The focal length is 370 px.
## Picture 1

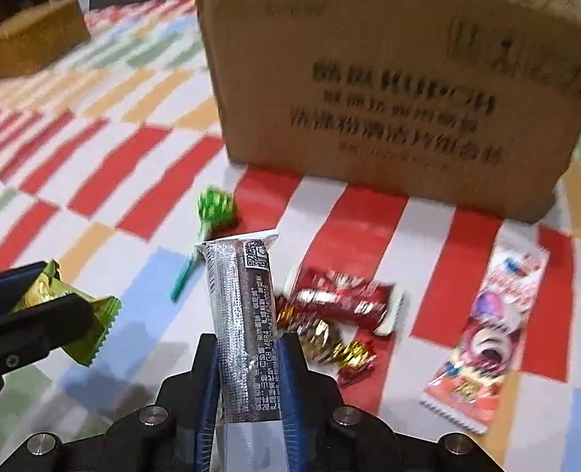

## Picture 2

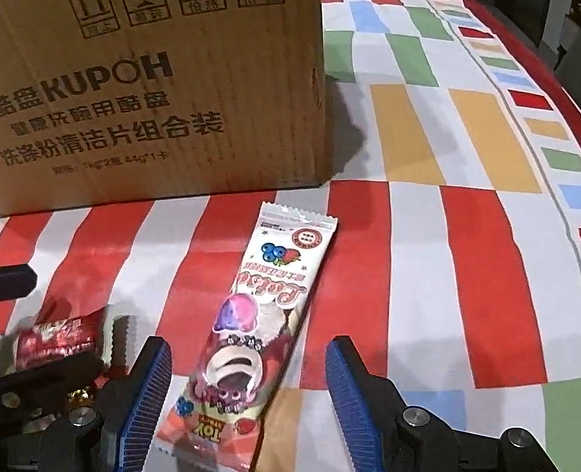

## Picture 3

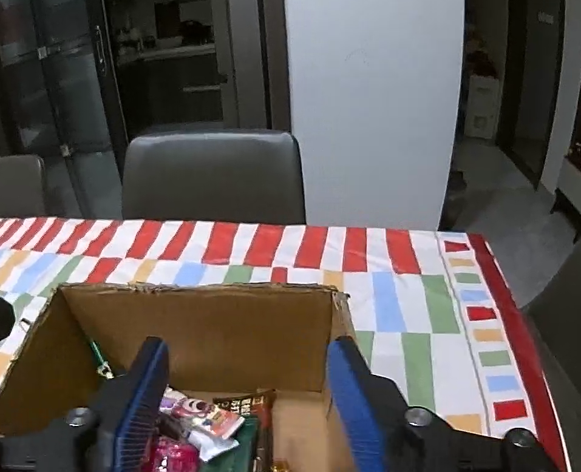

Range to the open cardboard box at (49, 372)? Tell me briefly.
Looks like 9.4 inches.
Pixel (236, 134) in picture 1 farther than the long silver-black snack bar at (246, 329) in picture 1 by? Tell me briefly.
by 5.4 inches
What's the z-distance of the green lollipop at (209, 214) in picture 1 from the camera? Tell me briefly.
About 8.9 inches from the camera.
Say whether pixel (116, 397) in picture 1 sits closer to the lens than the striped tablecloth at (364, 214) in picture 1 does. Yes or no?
Yes
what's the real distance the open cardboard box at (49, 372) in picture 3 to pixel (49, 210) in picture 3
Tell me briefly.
About 23.9 inches apart.
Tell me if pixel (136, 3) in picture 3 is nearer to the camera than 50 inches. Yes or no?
No
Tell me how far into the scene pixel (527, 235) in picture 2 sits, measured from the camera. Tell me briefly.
Around 7.2 inches.
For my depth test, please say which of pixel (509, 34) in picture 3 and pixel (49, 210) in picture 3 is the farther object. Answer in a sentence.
That's pixel (509, 34) in picture 3.
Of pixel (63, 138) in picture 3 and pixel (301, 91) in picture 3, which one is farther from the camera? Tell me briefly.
Looks like pixel (63, 138) in picture 3.
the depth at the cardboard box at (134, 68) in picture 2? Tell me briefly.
5.4 inches.
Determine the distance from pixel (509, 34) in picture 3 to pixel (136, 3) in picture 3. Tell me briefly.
Roughly 135.4 inches.
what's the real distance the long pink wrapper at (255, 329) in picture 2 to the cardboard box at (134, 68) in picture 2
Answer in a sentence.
I'd say 4.8 inches.
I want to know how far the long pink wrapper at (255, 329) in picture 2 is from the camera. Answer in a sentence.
I'd say 5.9 inches.
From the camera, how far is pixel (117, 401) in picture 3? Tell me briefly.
Roughly 3.3 inches from the viewpoint.
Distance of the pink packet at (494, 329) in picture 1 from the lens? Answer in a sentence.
That's 6.9 inches.
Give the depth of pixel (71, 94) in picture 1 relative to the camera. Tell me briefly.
Around 16.0 inches.
